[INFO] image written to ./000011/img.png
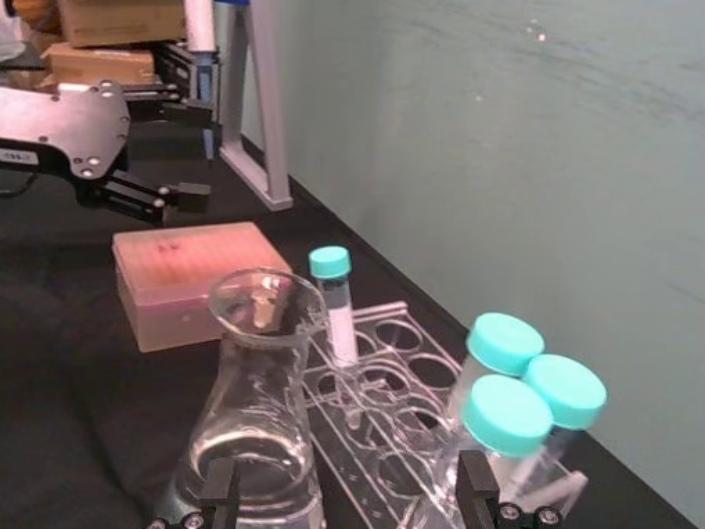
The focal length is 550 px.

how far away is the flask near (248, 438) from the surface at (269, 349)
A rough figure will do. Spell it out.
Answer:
Six centimetres.
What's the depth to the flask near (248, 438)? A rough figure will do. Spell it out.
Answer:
Twenty-three centimetres.
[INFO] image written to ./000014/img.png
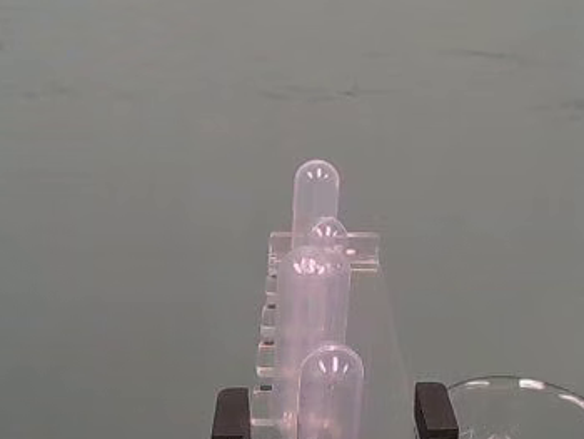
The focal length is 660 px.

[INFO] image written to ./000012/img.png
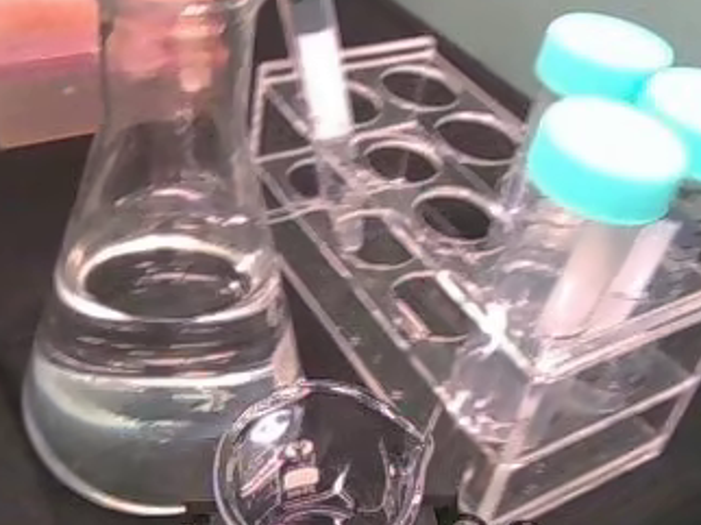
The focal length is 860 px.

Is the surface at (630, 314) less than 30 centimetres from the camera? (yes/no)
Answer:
Yes.
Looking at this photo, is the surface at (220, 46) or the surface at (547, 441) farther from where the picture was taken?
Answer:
The surface at (547, 441).
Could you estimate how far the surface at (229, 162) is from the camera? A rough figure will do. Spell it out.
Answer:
Twenty-one centimetres.
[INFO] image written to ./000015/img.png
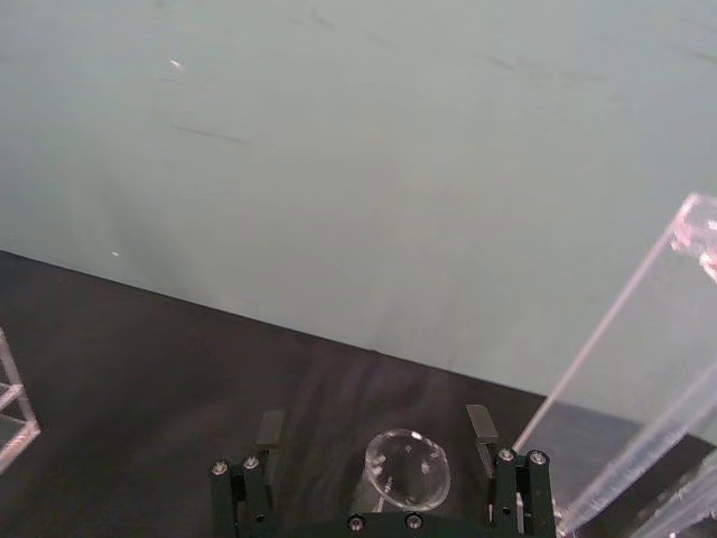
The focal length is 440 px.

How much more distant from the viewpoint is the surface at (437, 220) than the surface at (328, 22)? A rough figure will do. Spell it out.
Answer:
Thirteen centimetres.
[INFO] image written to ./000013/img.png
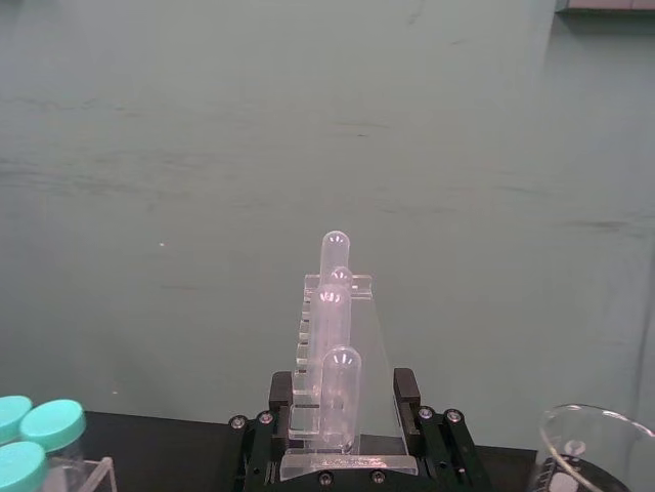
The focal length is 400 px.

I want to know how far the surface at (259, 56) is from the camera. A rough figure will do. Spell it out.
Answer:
Sixty-three centimetres.
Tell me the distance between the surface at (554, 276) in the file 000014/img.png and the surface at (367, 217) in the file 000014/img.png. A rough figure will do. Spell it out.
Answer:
Twenty-four centimetres.
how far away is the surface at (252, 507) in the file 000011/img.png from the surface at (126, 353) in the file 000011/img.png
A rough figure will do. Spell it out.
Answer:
Nineteen centimetres.
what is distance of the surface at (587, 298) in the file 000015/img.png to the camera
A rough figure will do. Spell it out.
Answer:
Sixty-eight centimetres.
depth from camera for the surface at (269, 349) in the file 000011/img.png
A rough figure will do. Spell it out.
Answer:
Nineteen centimetres.
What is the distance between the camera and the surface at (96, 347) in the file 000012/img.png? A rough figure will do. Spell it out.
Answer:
Twenty-two centimetres.
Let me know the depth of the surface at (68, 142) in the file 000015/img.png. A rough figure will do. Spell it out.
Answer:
Sixty-nine centimetres.
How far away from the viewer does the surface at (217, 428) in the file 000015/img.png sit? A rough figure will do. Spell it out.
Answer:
Twenty-five centimetres.
